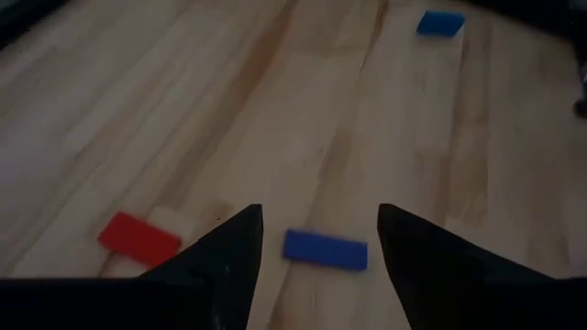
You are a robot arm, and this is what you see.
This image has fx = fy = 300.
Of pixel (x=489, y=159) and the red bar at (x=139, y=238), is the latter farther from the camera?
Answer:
No
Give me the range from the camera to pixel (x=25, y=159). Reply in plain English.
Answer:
Pixel (x=25, y=159) lies at roughly 274mm from the camera.
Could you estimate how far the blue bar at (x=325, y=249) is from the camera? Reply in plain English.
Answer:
From the lens, the blue bar at (x=325, y=249) is about 262mm away.
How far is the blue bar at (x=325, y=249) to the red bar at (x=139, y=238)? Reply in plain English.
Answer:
The 3D distance between the blue bar at (x=325, y=249) and the red bar at (x=139, y=238) comes to 156mm.
